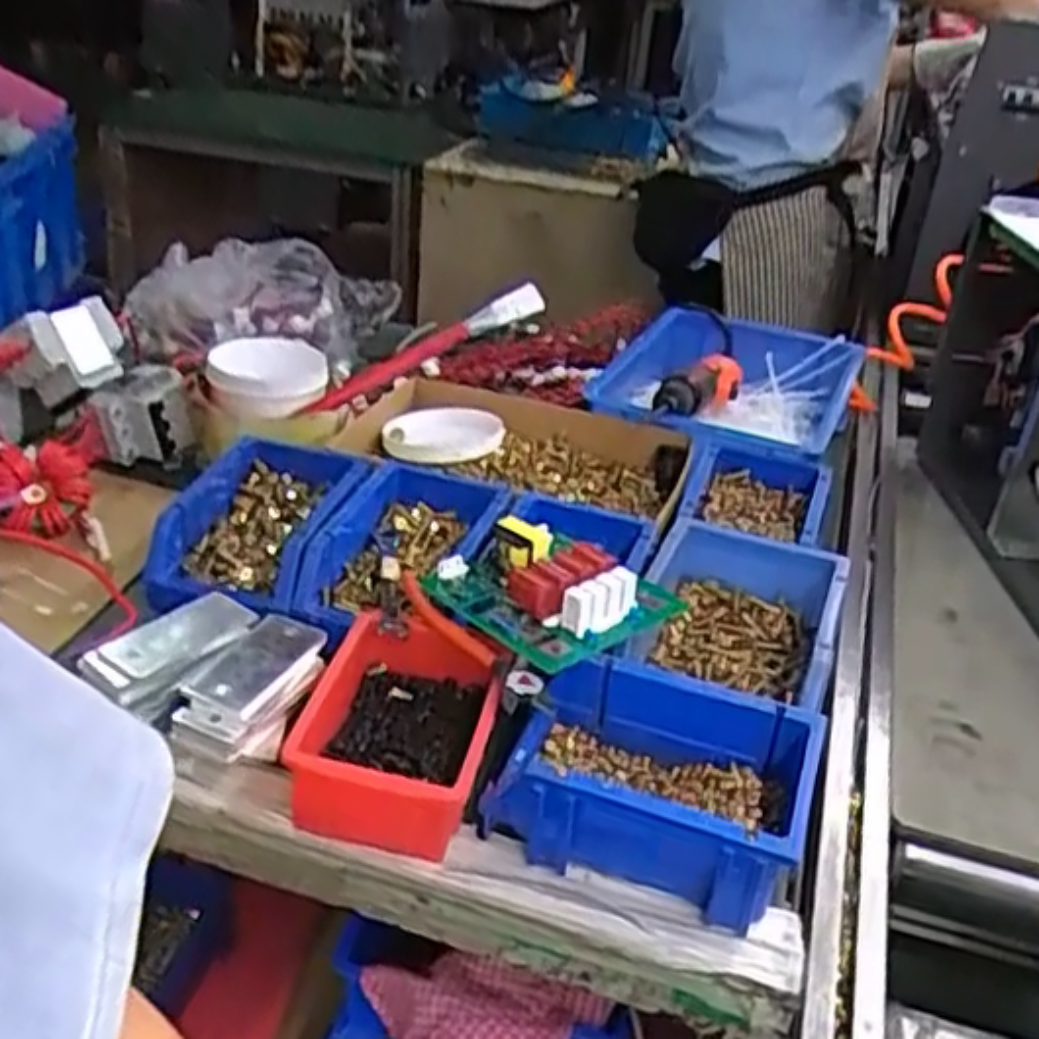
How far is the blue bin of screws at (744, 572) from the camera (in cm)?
71.0
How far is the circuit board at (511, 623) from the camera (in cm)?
67.1
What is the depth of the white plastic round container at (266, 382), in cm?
89.3
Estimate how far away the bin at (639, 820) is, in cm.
59.1
